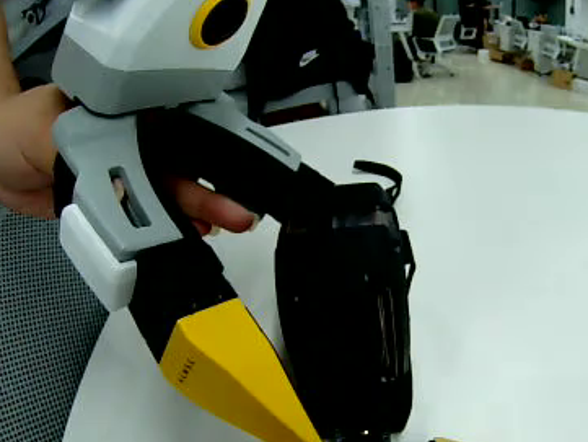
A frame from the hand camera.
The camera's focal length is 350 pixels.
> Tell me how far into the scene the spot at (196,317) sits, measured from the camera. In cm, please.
8.1 cm
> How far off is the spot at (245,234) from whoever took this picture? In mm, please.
286 mm
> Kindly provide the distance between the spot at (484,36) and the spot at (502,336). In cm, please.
502.6 cm
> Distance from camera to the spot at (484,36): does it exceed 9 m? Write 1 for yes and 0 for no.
0
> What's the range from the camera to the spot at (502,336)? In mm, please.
146 mm
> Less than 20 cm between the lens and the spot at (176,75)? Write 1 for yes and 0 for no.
1
